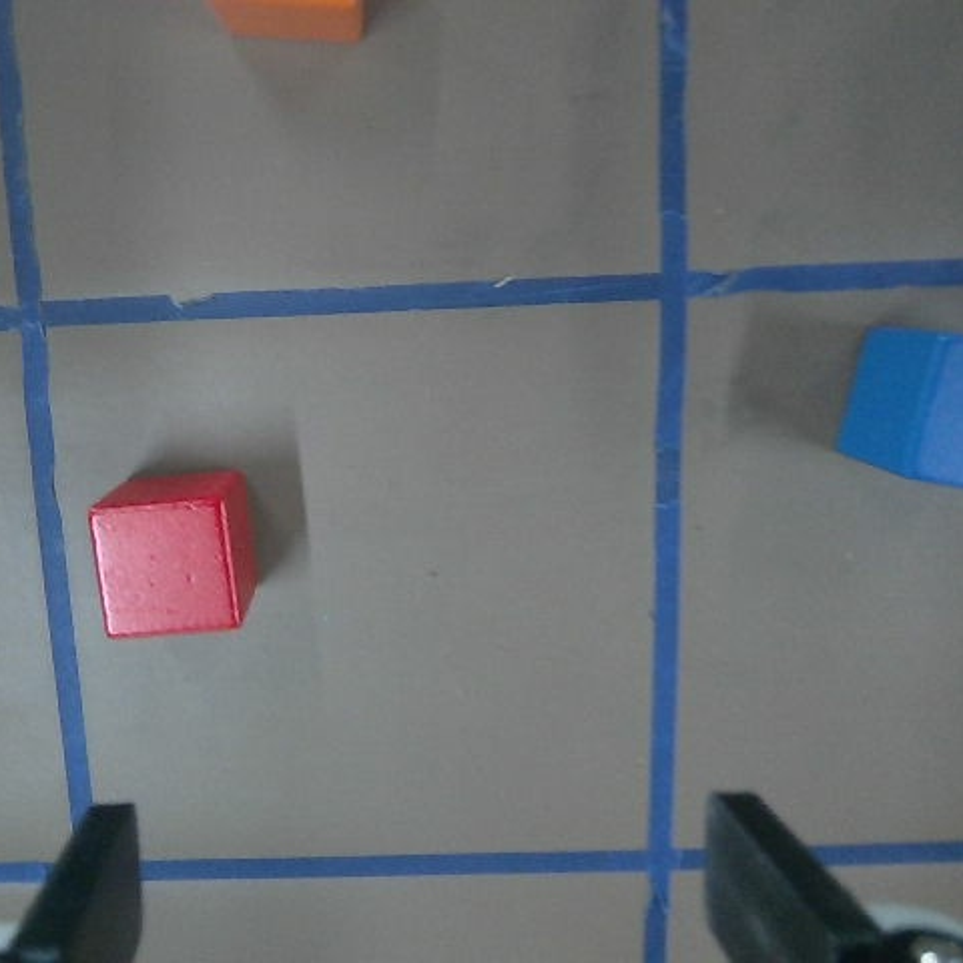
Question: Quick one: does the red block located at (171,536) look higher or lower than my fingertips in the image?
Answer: higher

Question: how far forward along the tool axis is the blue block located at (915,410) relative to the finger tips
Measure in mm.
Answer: 161

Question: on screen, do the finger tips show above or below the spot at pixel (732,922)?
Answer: above

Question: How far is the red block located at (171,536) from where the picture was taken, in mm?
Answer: 325

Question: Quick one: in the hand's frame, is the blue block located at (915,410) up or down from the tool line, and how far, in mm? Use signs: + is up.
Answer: +64

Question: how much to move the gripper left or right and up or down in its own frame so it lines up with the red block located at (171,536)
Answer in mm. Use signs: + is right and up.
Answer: (-74, +20)

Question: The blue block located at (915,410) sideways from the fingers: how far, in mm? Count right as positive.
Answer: +178

